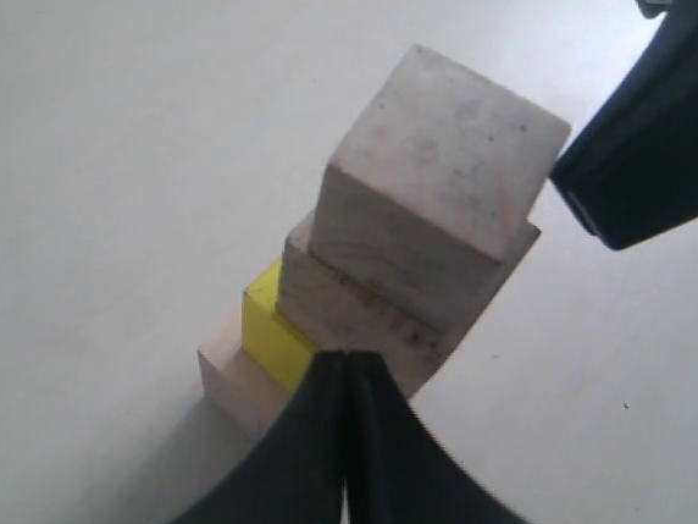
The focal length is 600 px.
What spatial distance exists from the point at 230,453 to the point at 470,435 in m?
0.127

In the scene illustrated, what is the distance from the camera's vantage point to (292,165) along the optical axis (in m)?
0.383

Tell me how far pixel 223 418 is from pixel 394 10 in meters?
0.331

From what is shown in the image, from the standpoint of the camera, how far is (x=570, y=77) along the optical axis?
46.3 cm

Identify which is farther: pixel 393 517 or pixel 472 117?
pixel 472 117

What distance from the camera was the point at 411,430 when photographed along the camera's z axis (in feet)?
0.286

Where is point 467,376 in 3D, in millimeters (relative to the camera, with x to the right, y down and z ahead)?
(67, 65, 344)

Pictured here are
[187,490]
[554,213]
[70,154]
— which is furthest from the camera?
[554,213]

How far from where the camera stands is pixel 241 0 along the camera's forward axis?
0.442 metres

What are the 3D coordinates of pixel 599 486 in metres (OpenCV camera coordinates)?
(0.133, 0.119, 0.329)

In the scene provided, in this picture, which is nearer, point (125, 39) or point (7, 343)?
point (7, 343)

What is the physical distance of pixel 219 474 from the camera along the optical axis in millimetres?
298

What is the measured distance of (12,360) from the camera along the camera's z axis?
0.305 metres

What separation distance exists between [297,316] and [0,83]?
1.015ft

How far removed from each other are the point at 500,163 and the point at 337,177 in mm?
32

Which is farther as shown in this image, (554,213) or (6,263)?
(554,213)

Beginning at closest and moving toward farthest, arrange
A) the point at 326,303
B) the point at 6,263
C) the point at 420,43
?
the point at 326,303, the point at 6,263, the point at 420,43

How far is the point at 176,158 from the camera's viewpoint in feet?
1.220

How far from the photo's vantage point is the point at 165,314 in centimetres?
32.8

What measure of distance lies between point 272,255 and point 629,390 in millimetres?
221

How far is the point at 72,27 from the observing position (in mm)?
405

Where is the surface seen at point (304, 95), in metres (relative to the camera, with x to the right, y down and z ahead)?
(-0.031, -0.115, 0.410)

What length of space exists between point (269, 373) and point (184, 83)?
240 millimetres
